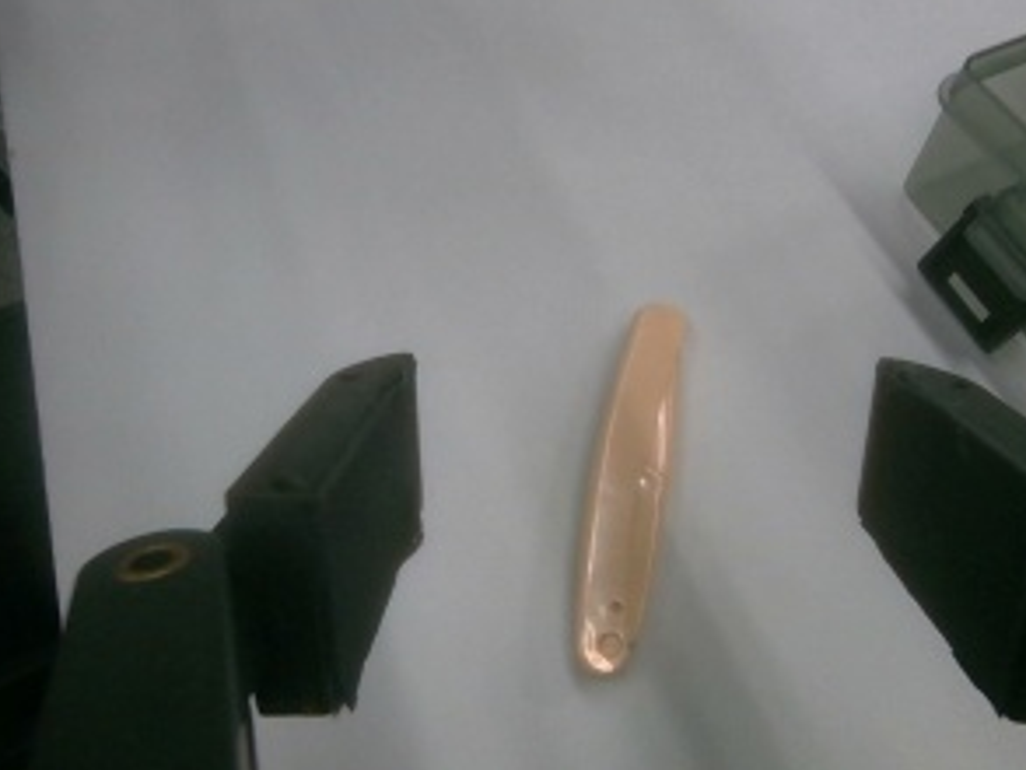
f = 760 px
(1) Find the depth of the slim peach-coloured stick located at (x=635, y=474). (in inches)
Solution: 6 in
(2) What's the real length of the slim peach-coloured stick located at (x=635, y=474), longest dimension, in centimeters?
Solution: 8 cm
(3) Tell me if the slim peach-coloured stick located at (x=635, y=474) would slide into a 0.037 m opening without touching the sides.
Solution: Yes
